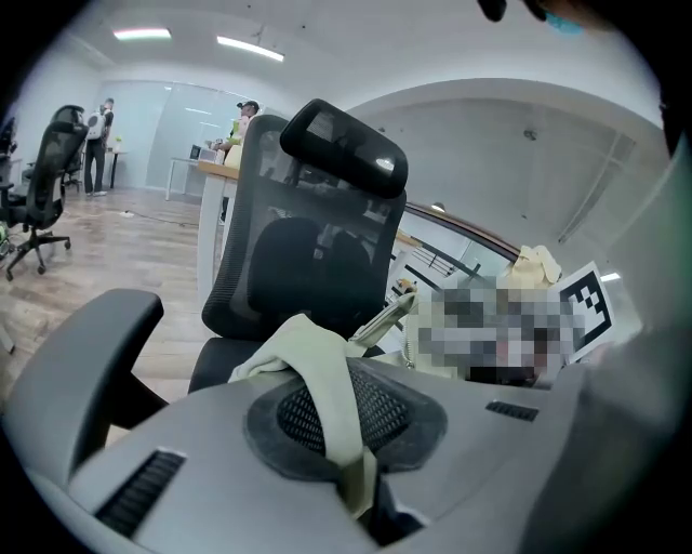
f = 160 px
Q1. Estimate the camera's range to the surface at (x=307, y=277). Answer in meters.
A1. It's about 0.385 meters away.

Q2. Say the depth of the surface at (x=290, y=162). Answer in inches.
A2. The depth is 13.1 inches.

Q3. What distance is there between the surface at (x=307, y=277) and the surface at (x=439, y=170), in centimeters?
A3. Around 530.5 centimeters.

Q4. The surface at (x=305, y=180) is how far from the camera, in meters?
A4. It's about 0.360 meters away.

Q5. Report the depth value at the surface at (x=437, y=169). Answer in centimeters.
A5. Its depth is about 371.8 centimeters.

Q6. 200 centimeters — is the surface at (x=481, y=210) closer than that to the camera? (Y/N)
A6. N.

